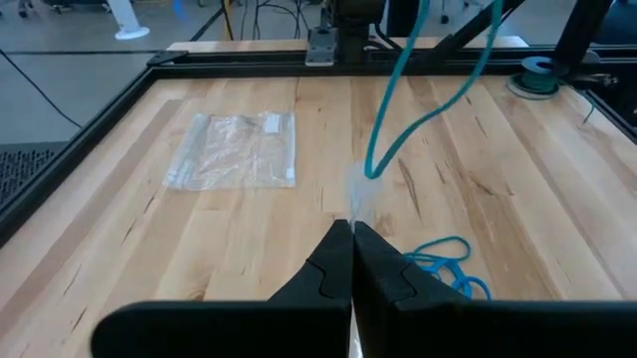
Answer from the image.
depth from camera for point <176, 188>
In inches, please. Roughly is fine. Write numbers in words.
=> fifteen inches
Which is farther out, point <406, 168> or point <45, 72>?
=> point <45, 72>
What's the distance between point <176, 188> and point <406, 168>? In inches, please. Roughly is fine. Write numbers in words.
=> eleven inches
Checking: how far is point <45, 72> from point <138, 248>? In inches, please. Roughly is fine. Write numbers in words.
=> one hundred sixteen inches
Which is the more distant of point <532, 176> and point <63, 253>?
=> point <532, 176>
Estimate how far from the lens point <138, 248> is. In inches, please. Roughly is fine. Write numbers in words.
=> thirteen inches
